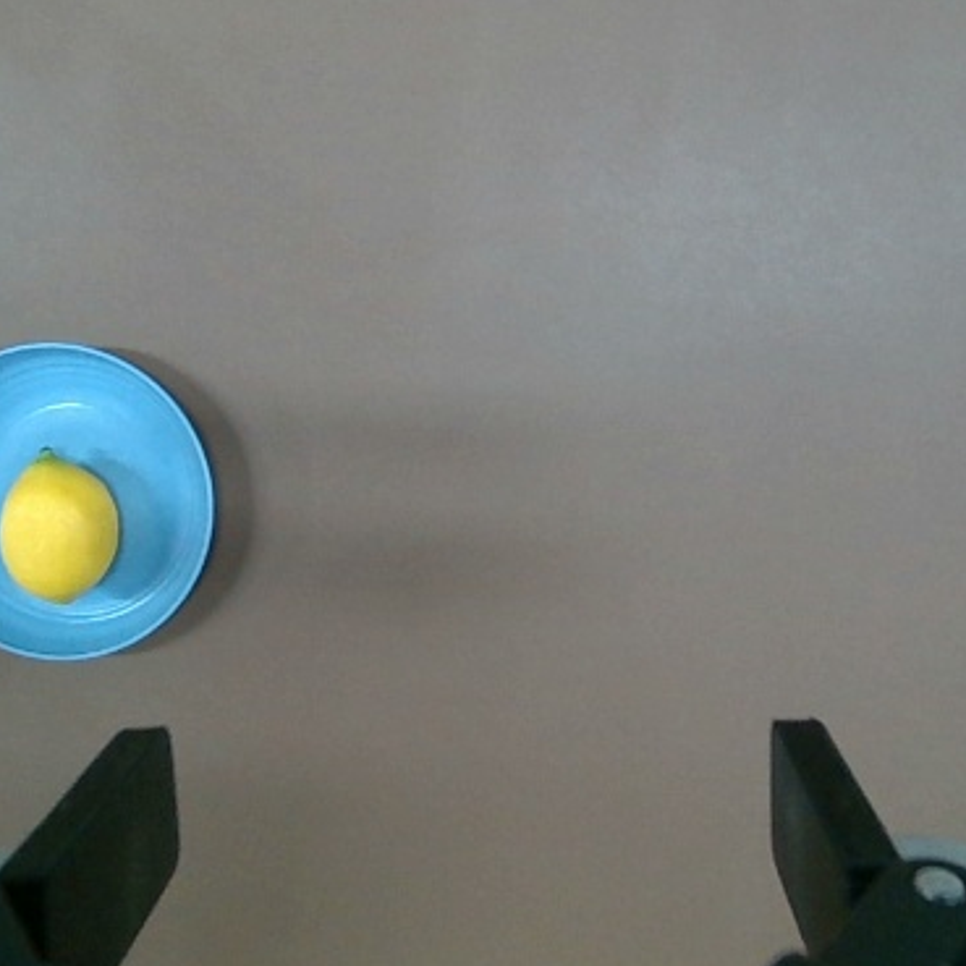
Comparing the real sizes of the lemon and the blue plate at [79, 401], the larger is the blue plate.
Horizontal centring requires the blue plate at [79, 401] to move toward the right.
